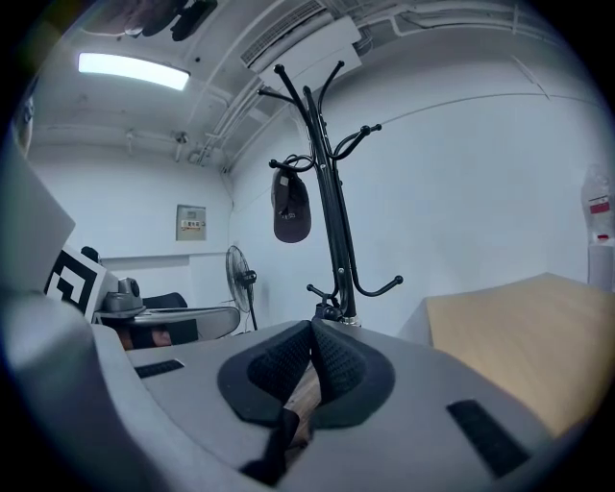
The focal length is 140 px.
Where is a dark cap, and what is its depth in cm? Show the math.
Location: (289, 193)
Endpoints: (273, 206), (309, 204)
Size in pixels = √((309 − 273)² + (206 − 204)²) = 36 px
Actual size ≈ 13.1 cm
Distance = focal length × actual size ÷ size in pixels = 140 × 13.1 ÷ 36 = 50.9 cm
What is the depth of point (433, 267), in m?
0.83
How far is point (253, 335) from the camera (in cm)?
7.4
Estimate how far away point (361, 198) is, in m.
1.11
